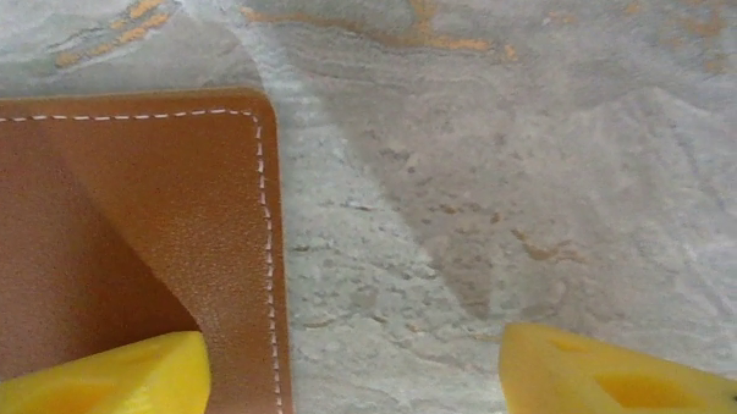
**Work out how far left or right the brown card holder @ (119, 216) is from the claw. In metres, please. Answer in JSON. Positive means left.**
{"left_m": 0.042}

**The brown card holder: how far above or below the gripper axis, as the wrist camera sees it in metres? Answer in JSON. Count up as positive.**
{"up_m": 0.027}

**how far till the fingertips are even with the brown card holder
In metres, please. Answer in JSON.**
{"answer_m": 0.005}

